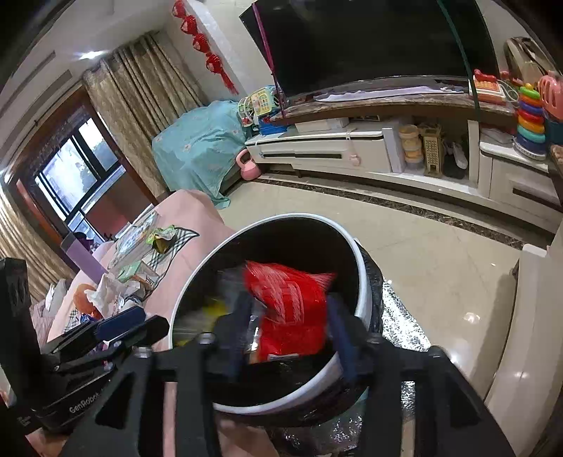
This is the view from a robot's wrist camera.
[request] Where along the depth axis is the surface at (x=147, y=91), counting from the camera in meters? Leave out the unit.
[reply] 1.607
[request] Report the point-to-point distance between the surface at (x=352, y=94) and the surface at (x=247, y=218). Measure in meters. Leave out the unit.
[reply] 0.945
[request] Find the white-rimmed bin. Give the pixel, then the depth in meters.
[reply] (x=363, y=274), 0.139 m
[request] Find the red packet. Give the pixel, then the depth in meters.
[reply] (x=292, y=302), 0.134 m
